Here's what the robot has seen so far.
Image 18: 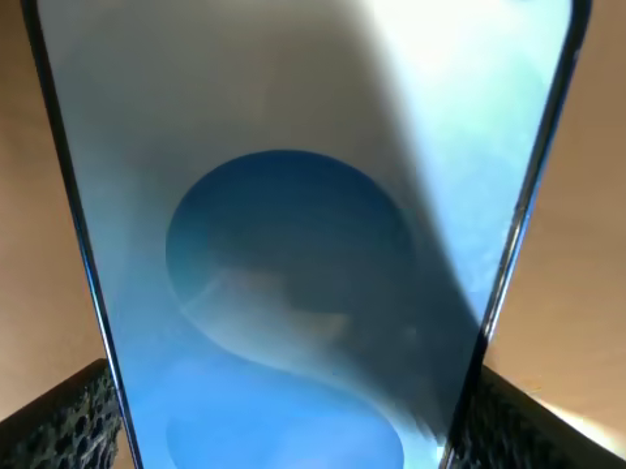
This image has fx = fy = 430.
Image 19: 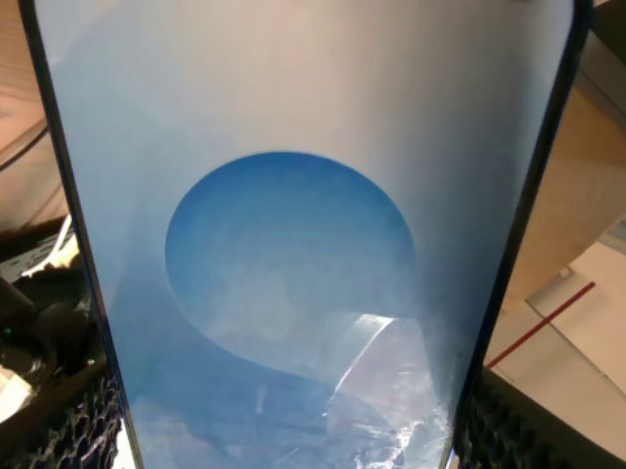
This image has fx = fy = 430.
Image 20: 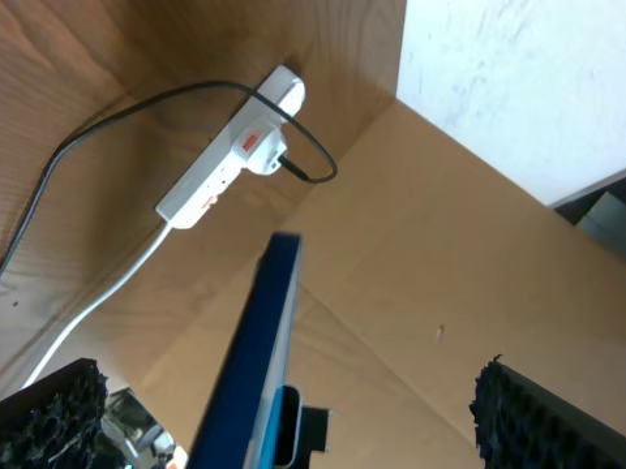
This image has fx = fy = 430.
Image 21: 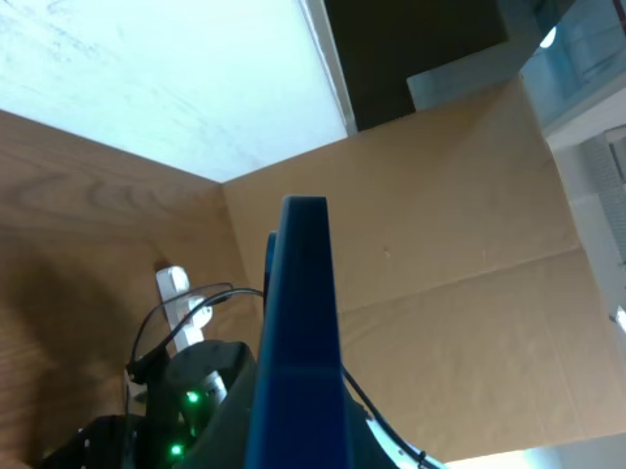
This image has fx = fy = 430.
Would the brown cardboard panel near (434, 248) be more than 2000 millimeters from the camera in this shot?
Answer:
no
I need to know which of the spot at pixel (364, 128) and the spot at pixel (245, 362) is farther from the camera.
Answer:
spot at pixel (364, 128)
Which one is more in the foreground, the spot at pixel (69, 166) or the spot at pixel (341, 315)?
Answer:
spot at pixel (69, 166)
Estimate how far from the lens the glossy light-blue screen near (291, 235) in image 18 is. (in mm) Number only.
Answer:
73
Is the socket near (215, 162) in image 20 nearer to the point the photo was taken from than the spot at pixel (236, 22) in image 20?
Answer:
no
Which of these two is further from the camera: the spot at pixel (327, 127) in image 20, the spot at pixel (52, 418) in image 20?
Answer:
spot at pixel (327, 127) in image 20
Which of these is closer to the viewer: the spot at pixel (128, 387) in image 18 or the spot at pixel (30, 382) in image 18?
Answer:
spot at pixel (128, 387) in image 18
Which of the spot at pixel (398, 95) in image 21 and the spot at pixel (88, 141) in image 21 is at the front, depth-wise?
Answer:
spot at pixel (88, 141) in image 21
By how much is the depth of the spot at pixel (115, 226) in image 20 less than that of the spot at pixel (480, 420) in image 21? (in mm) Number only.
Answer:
562
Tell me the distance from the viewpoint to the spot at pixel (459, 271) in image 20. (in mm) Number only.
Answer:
788
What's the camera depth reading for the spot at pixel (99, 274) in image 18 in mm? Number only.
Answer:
75
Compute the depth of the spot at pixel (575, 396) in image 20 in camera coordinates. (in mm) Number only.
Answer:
719
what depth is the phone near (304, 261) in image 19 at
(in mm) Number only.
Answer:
75
